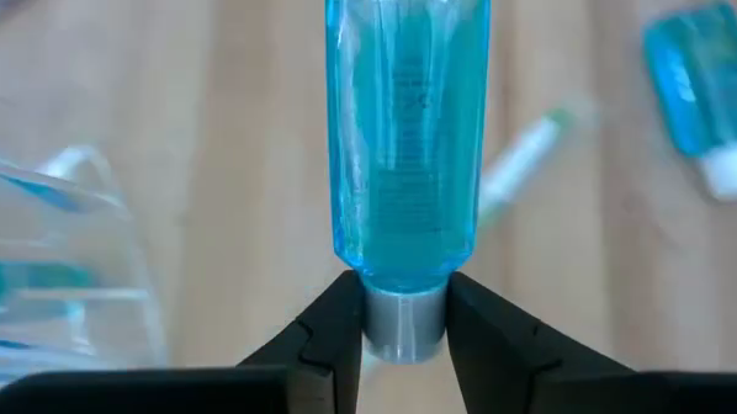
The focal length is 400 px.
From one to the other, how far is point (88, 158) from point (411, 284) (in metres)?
0.281

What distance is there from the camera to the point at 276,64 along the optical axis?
25.5 cm

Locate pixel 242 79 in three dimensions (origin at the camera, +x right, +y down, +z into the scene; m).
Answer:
(-0.082, -0.082, 0.259)

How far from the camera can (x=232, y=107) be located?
0.839 feet

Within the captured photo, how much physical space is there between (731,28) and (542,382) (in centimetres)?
21.7

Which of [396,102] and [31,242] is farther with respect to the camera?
[31,242]

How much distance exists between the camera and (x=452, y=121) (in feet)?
0.250

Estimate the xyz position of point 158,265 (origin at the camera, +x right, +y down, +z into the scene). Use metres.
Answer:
(-0.131, 0.036, 0.245)

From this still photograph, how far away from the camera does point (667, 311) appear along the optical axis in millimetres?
183

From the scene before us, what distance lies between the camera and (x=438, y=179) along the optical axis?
0.079m

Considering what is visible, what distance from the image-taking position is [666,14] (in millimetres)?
209

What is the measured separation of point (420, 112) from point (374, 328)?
49 millimetres

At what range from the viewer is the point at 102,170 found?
0.881 feet

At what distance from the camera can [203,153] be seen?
25.4 cm

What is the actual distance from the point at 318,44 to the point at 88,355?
240 millimetres

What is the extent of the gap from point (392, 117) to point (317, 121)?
173mm

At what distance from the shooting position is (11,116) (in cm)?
29.7

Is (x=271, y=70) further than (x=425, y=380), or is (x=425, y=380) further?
(x=271, y=70)

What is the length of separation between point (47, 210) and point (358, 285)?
0.929 ft

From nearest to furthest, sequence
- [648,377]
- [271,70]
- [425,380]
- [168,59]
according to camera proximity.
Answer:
[648,377] → [425,380] → [271,70] → [168,59]

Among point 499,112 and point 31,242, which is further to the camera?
point 31,242

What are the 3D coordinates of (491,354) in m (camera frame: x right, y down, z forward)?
(0.023, 0.027, 0.074)

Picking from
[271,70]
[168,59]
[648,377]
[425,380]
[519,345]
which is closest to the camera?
[648,377]
